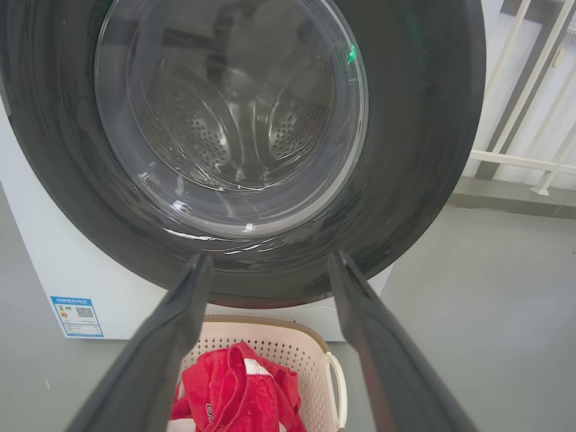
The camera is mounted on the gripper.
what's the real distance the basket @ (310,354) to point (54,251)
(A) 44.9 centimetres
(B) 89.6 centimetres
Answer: (A)
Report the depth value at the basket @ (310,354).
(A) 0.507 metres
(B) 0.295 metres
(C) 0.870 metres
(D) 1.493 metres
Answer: (A)
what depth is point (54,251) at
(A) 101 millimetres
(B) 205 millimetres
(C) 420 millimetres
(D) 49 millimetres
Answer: (C)
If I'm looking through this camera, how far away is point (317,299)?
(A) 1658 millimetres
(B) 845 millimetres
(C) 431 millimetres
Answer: (C)
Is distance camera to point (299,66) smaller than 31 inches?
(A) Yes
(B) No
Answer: (A)
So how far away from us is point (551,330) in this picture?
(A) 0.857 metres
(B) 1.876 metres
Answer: (A)
